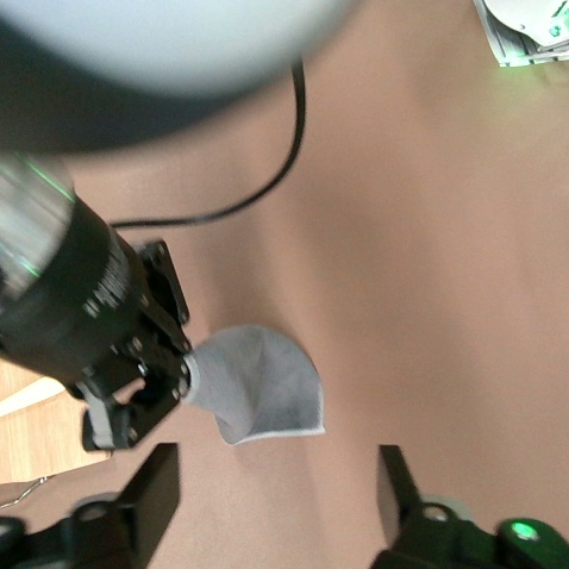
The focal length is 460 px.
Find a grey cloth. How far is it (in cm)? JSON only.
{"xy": [252, 377], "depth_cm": 50.8}
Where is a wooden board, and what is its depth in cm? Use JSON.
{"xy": [33, 443], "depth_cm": 47.5}
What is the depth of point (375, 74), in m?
0.649
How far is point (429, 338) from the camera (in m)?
0.550
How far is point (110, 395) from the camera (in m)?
0.240
